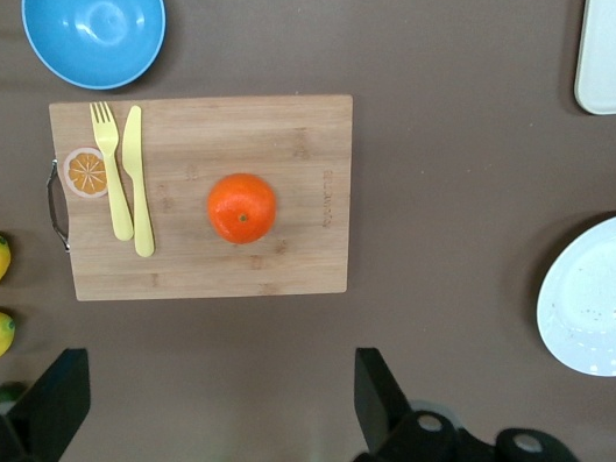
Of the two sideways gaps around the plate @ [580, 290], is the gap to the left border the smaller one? no
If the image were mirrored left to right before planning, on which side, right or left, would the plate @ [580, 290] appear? left
